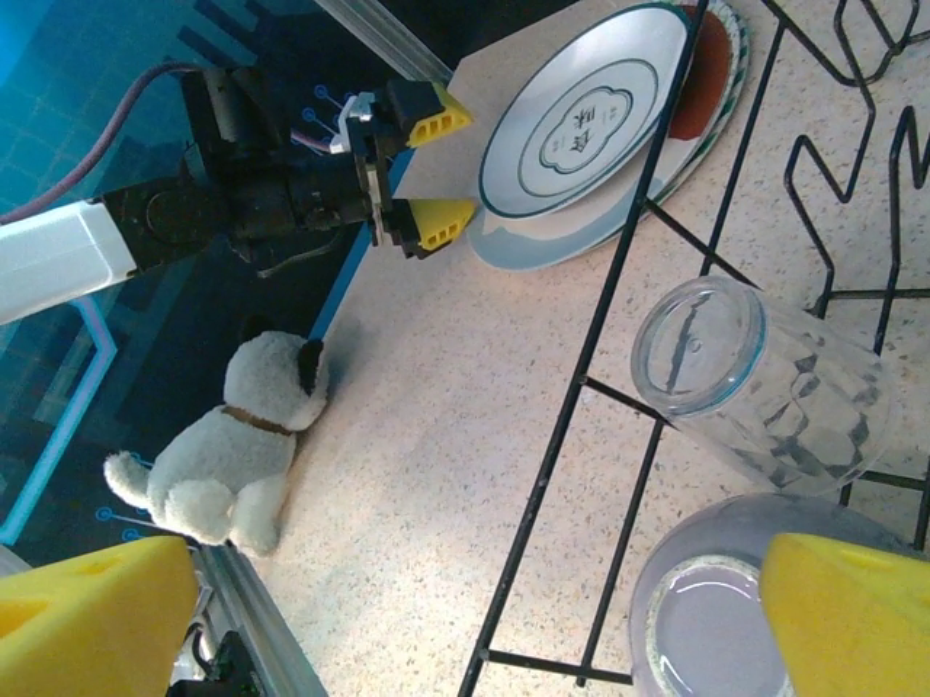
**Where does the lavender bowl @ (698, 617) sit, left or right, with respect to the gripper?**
Right, I think.

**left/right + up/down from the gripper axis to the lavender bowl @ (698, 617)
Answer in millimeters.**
The gripper should go 73 mm to the right and 84 mm down.

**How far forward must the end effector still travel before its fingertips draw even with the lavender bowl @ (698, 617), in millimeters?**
It's 57 mm.

